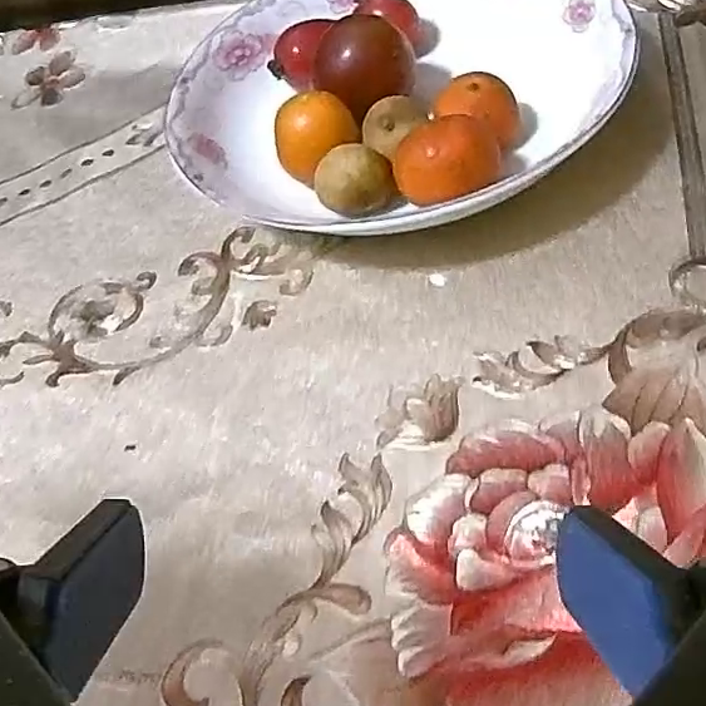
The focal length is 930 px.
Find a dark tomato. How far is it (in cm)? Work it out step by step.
Location: (361, 59)
Opposite edges: (326, 33), (401, 93)
Size in pixels = √((401 − 326)² + (93 − 33)²) = 96 px
Physical size ≈ 3.7 cm
Distance from the camera = focal length × physical size ÷ size in pixels = 930 × 3.7 ÷ 96 = 35.8 cm
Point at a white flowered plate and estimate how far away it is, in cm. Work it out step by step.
Location: (528, 14)
Opposite edges: (168, 146), (635, 29)
Size in pixels = √((635 − 168)² + (146 − 29)²) = 481 px
Physical size ≈ 17.9 cm
Distance from the camera = focal length × physical size ÷ size in pixels = 930 × 17.9 ÷ 481 = 34.6 cm
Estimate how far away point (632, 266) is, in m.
0.292
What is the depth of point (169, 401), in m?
0.300
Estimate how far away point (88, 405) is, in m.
0.307
